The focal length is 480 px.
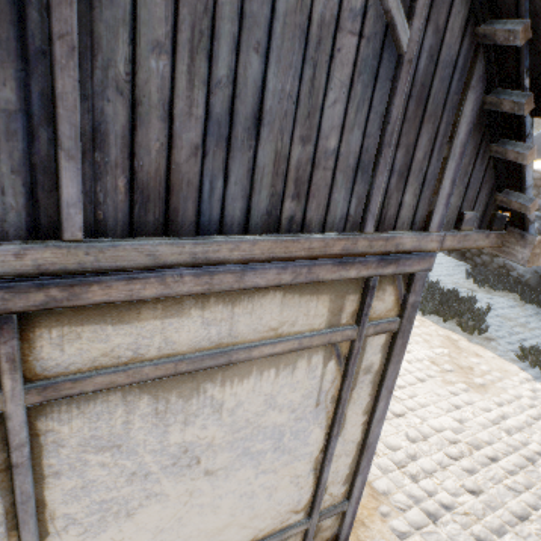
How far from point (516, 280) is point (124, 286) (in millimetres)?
12780

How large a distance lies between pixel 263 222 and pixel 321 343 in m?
0.92

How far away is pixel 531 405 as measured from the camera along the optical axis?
7.07m

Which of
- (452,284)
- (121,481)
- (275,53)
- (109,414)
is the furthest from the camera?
(452,284)

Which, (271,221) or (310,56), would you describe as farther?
(271,221)

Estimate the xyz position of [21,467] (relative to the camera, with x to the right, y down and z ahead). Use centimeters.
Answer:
(-112, 91, 226)

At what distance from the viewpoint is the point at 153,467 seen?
2.71m

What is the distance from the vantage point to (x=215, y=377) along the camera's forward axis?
106 inches

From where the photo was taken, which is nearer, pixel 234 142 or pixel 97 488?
pixel 234 142

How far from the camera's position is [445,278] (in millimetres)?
12326

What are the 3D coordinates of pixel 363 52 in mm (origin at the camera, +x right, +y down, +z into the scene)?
(468, -1049, 2452)

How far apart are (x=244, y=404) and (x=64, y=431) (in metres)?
0.99

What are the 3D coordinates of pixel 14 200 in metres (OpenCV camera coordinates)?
(-0.92, -0.24, 1.93)

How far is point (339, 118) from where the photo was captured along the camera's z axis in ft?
8.28

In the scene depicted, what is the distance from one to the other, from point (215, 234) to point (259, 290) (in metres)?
0.41

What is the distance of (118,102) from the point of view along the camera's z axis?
6.51 ft

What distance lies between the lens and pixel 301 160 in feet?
8.21

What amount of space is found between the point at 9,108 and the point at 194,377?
1.45 m

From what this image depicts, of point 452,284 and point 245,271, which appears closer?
point 245,271

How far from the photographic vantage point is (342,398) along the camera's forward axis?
3333 mm

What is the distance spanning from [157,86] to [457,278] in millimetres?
11808

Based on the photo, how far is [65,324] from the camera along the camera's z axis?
2161 millimetres

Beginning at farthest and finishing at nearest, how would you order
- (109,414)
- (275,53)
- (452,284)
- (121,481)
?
(452,284) → (121,481) → (109,414) → (275,53)
